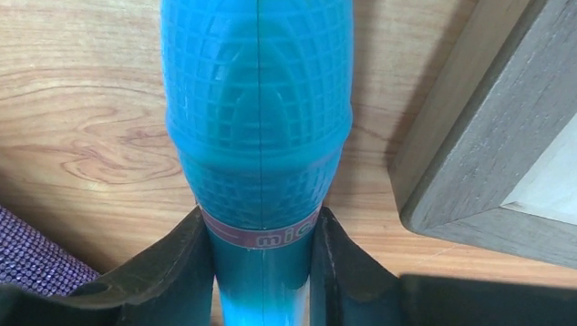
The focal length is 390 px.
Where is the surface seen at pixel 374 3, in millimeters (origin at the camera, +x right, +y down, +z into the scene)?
(22, -42, 104)

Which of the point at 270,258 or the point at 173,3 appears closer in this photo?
the point at 173,3

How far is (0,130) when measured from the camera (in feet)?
0.43

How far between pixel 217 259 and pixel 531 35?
0.10 metres

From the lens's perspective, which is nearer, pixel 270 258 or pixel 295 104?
pixel 295 104

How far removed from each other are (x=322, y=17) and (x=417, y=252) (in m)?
0.12

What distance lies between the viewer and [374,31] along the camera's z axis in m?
0.11

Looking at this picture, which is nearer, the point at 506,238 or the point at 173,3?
the point at 173,3

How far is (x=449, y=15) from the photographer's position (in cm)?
10.5

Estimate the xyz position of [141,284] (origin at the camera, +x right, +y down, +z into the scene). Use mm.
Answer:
(-28, 23, 73)

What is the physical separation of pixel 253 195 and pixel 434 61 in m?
0.07

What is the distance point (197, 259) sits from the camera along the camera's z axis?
10.4 cm

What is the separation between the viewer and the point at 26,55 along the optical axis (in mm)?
115

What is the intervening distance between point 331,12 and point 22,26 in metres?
0.09

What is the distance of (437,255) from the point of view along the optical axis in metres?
0.16

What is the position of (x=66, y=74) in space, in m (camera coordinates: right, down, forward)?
(-0.069, -0.028, 0.119)

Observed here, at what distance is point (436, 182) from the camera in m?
0.11

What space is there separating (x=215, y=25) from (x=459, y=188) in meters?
0.08

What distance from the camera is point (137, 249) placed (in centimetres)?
16.9

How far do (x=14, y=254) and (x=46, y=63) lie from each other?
2.79 inches

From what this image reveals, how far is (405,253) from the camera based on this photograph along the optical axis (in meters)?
0.16
